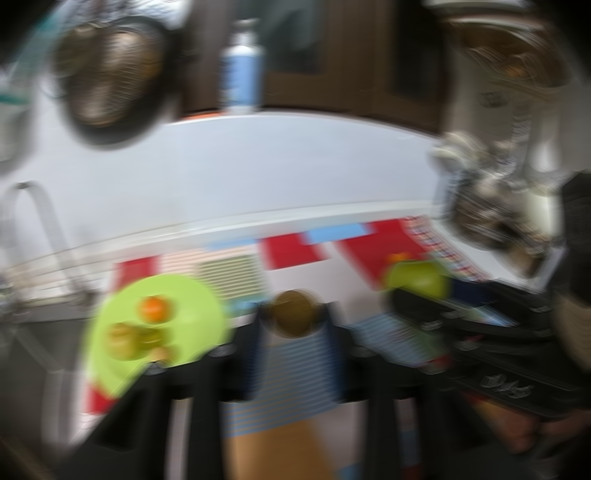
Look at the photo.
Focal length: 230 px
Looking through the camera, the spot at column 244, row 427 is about 17.4cm away.
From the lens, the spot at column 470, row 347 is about 6.4cm away.
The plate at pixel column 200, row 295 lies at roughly 30.6cm from the camera.
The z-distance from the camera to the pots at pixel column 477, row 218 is 46.1cm.
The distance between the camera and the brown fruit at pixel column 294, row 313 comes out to 11.5cm.
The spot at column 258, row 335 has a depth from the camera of 9.2cm.
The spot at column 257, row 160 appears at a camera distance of 37.9cm.
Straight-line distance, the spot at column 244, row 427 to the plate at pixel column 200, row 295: 19.3cm.
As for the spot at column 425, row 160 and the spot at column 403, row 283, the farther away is the spot at column 425, row 160.
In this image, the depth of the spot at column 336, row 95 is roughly 41.1cm.
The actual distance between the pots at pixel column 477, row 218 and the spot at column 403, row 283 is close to 54.3cm.
